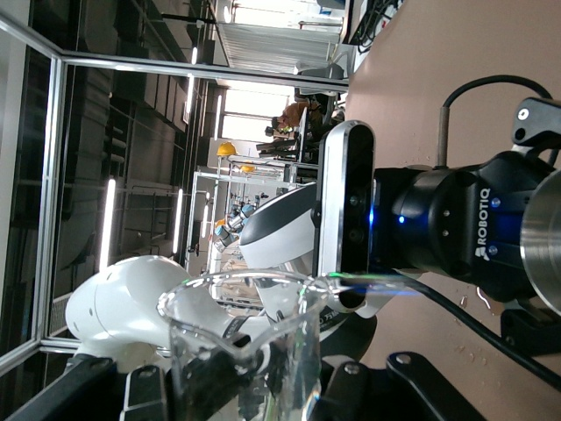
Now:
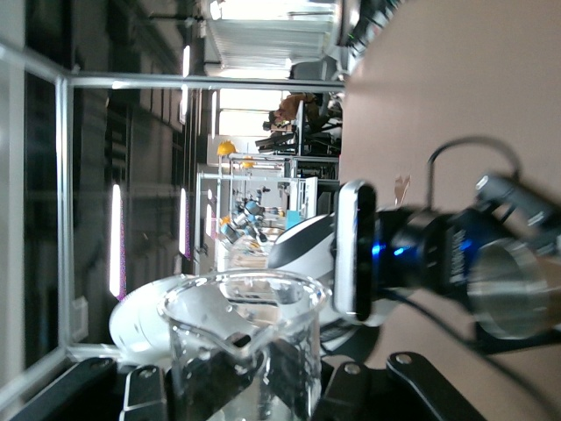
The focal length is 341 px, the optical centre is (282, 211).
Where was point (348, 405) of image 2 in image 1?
on the gripper
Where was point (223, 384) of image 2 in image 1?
on the gripper
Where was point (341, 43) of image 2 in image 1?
[348, 41]
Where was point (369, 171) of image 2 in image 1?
hidden
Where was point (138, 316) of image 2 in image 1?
[94, 300]
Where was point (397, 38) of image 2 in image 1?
[406, 27]
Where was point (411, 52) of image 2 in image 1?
[421, 39]
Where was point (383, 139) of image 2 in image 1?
[385, 134]
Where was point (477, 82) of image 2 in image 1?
[494, 58]
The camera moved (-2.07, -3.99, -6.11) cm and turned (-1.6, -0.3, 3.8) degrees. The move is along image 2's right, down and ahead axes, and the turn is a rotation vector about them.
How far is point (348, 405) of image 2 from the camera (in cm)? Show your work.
In image 1: it moves with the camera, so can't triangulate
Depth by eye ≈ 9.8 cm
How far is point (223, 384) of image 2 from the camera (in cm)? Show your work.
In image 1: it moves with the camera, so can't triangulate
Depth by eye ≈ 10.2 cm
